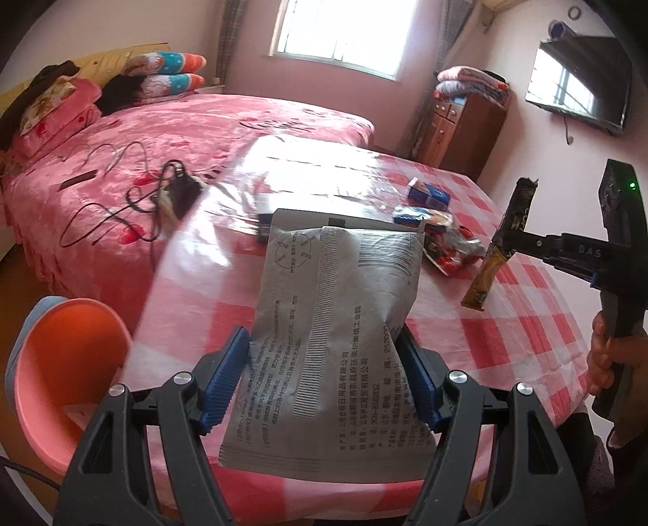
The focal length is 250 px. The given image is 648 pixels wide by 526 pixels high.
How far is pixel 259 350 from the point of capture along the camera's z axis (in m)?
0.104

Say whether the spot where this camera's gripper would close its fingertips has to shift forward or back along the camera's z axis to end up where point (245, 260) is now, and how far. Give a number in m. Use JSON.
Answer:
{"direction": "forward", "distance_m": 0.088}

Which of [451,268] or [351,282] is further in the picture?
[451,268]

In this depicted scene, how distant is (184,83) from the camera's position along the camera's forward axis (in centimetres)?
141.1

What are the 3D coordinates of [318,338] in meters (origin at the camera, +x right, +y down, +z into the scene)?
(-0.001, 0.030, 0.098)

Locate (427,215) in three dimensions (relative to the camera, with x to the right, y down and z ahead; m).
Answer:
(0.139, -0.063, 0.300)

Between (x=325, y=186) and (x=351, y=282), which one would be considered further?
(x=325, y=186)

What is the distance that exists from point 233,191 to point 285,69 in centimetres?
275.0

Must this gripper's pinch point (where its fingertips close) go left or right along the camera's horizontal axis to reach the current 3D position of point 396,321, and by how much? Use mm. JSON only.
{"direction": "right", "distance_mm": 31}

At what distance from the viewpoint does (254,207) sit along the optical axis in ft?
0.926

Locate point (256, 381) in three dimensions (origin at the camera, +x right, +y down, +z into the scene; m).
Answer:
(-0.027, 0.049, 0.093)

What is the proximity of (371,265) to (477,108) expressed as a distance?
169.8 centimetres

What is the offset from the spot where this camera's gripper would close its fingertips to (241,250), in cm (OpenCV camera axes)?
(-7.4, -4.8, 9.6)

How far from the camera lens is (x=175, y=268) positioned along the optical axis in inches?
6.82

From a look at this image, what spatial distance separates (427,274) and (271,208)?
17.7 centimetres

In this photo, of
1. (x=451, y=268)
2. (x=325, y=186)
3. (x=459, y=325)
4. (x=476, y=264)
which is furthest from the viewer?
(x=325, y=186)

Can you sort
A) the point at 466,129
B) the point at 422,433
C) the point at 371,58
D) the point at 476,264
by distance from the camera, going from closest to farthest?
the point at 422,433 < the point at 476,264 < the point at 466,129 < the point at 371,58

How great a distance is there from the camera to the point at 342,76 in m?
2.061

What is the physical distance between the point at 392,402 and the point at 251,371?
59 millimetres

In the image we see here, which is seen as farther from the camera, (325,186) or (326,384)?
(325,186)

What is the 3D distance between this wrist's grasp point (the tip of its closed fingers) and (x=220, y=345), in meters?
0.076

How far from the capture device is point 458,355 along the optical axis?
0.185 metres

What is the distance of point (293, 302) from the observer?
0.112 m

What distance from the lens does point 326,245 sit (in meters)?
0.119

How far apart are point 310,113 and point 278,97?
152.3cm

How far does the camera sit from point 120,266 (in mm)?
289

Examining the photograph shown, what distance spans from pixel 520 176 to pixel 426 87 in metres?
1.661
